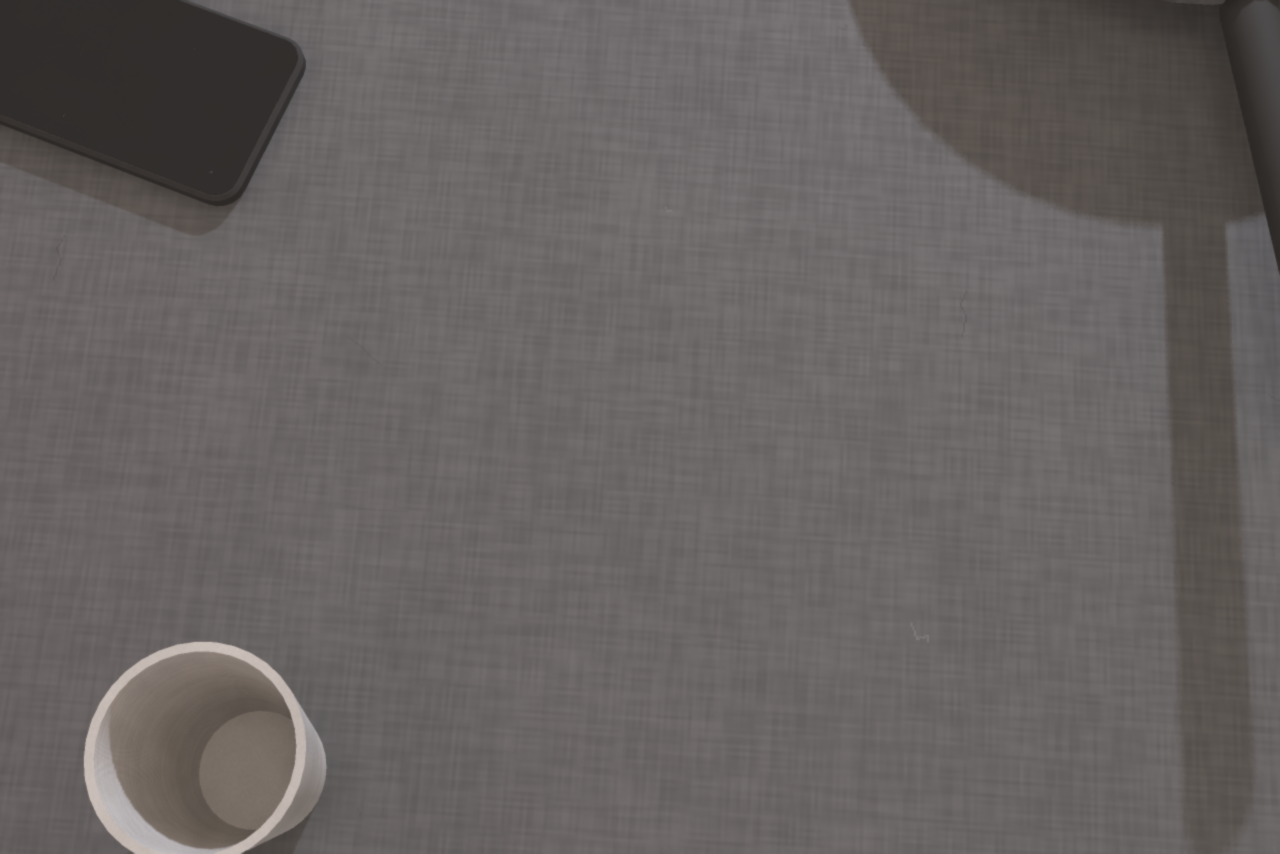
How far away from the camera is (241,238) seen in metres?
0.64

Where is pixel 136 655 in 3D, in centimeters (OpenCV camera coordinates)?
(-18.5, 8.4, 59.3)

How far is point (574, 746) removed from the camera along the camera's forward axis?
585 millimetres

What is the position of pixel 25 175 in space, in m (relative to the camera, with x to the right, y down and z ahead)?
(-0.245, -0.100, 0.645)

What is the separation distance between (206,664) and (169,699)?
25 millimetres

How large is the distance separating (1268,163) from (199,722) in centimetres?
43.3

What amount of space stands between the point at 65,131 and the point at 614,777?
333 mm

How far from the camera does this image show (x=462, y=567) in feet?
1.98

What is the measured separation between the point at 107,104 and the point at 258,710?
250 mm

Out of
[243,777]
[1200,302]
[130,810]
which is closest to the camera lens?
[130,810]

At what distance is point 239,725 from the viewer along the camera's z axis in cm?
58.3

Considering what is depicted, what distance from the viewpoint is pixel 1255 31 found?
61.1 centimetres

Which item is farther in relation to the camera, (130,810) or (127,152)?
(127,152)

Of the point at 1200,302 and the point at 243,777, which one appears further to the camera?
the point at 1200,302

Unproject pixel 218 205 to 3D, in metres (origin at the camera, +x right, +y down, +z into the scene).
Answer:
(-0.167, -0.088, 0.639)

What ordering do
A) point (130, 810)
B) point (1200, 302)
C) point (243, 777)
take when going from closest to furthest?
point (130, 810) < point (243, 777) < point (1200, 302)

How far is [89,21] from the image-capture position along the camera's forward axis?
2.145 feet

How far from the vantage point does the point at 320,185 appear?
2.111ft

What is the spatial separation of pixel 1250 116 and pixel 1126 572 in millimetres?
176

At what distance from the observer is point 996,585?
60.1 cm

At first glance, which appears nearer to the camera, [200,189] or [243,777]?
[243,777]

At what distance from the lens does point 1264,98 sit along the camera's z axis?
59.8 cm

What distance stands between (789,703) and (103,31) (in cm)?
38.2
